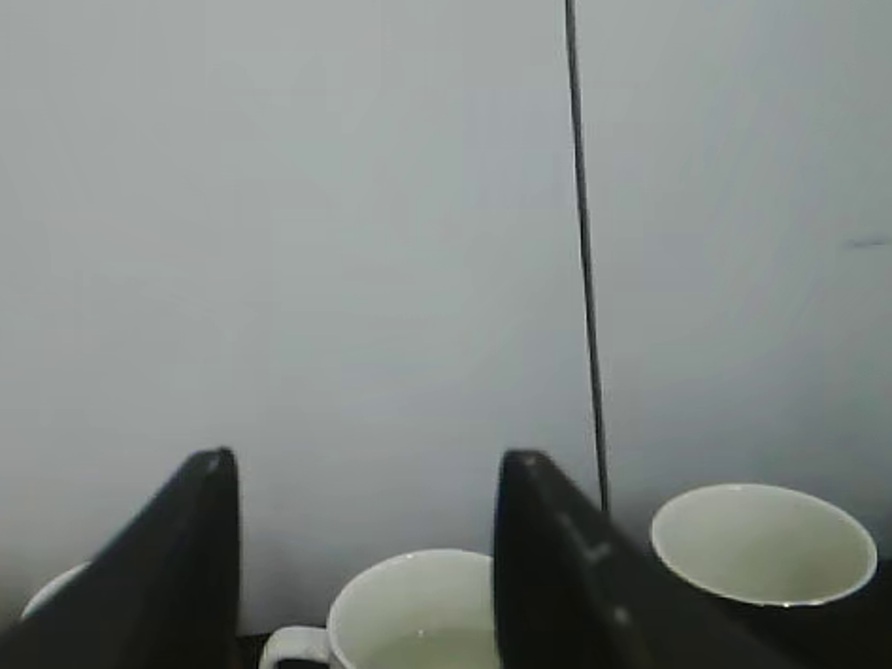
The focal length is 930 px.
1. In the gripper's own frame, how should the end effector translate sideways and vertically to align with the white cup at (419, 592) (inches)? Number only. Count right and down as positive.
[+1.1, +7.4]
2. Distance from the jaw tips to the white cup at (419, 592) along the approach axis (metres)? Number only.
0.214
